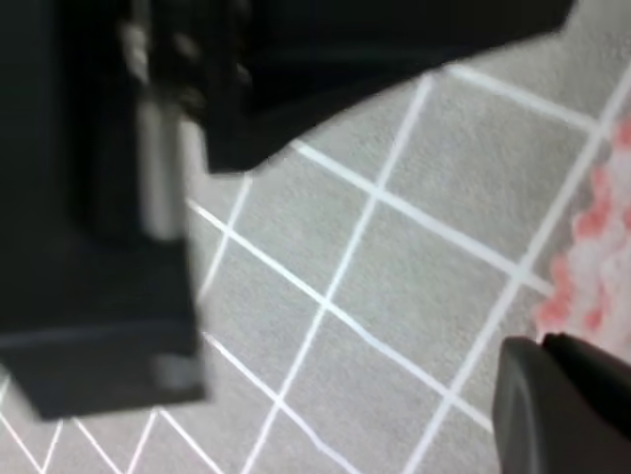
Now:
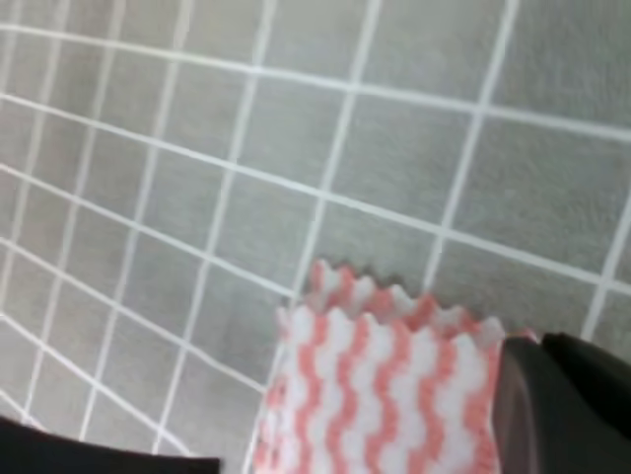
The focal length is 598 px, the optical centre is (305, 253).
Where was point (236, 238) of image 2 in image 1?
out of view
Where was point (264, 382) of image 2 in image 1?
[598, 115]
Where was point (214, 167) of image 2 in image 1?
out of view
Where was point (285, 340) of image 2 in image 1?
out of view
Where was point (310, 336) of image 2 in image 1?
out of view
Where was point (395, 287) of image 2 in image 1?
out of view
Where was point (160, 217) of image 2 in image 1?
out of view
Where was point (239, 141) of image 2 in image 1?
out of view
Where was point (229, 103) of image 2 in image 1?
out of view
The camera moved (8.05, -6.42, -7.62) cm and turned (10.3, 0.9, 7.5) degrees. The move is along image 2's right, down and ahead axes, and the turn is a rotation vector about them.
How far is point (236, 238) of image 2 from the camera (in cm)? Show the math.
In image 1: out of view, so can't triangulate
Depth ≈ 24.0 cm
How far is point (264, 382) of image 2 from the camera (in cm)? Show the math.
In image 1: (598, 115)
Lens distortion: small
Corrected for the turn = (598, 115) rotated by (-10.3, -0.9, -7.5) degrees = (565, 190)
Parallax in x = 565 - 264 = 301 px
Pixels from centre = 565 - 305 = 260 px
Depth = (focal length × move right - pixels from centre × move ahead) / parallax = (598 × 8.05 - 260 × (-7.62)) / 301 = (4813.9 - (-1981.2)) / 301 = 6795.1 / 301 = 22.6 cm
